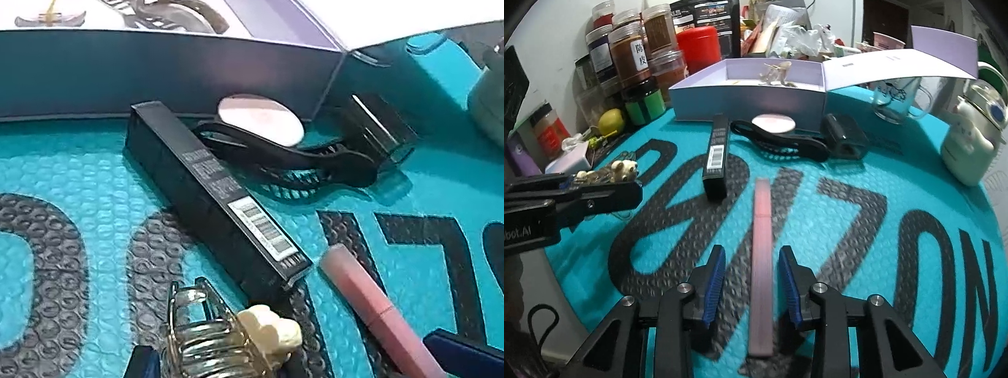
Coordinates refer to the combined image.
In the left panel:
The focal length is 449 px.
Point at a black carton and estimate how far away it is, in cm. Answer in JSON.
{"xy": [214, 195], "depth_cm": 19.0}
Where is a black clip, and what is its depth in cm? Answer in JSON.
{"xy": [287, 159], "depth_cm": 22.4}
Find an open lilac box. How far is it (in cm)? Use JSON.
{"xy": [141, 71], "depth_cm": 22.7}
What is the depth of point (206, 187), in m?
0.192
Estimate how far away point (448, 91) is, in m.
0.422
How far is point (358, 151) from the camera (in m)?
0.264
